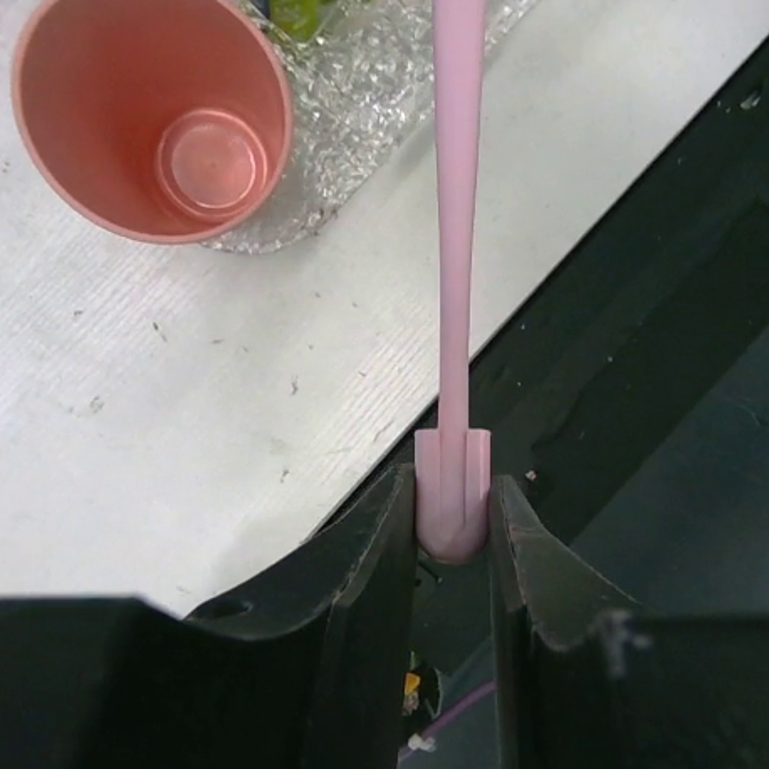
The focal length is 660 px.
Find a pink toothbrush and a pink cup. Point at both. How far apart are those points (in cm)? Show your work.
Pink toothbrush: pixel (450, 452), depth ≈ 13.3 cm
Pink cup: pixel (151, 104), depth ≈ 30.0 cm
Difference across the image ≈ 20.7 cm
Depth difference = 30.0 − 13.3 = 16.7 cm
Total distance = √(difference across the image² + depth difference²) = √(20.7² + 16.7²) = 26.6 cm
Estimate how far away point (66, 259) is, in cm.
33.6
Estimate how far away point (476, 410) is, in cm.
41.1
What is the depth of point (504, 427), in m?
0.416
